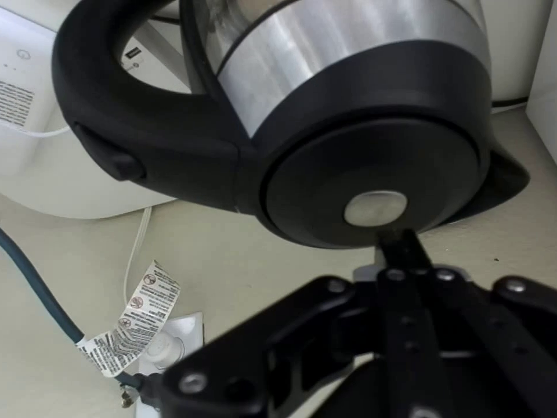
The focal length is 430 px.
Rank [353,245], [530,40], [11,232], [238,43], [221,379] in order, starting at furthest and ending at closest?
[11,232] > [530,40] > [353,245] > [238,43] > [221,379]

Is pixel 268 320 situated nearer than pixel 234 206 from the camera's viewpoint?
Yes

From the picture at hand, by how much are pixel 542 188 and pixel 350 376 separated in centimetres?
38.9

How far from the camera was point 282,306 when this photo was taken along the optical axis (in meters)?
0.11

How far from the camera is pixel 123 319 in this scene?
0.40 meters

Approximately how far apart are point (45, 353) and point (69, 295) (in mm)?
64

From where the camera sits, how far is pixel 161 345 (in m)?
0.41

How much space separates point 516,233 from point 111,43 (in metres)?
0.36

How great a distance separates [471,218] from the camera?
40.1 cm

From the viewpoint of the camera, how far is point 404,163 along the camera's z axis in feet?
0.50

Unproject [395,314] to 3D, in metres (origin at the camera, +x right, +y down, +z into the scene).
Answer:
(0.028, 0.025, 0.098)

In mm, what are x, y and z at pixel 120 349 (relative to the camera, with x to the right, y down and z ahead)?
(-127, 114, 358)

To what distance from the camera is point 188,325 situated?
44.1 cm

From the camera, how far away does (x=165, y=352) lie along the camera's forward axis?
16.14 inches

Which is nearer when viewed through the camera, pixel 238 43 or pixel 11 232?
pixel 238 43

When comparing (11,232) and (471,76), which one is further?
(11,232)

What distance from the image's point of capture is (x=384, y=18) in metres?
0.15

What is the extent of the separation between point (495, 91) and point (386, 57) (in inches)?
12.93

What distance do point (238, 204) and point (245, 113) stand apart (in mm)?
38

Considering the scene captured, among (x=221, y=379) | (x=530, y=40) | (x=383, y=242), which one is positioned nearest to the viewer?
(x=221, y=379)

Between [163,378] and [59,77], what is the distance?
5.81 inches

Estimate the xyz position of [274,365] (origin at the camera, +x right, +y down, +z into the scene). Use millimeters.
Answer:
(-1, 35, 96)

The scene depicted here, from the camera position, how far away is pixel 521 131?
1.402 feet
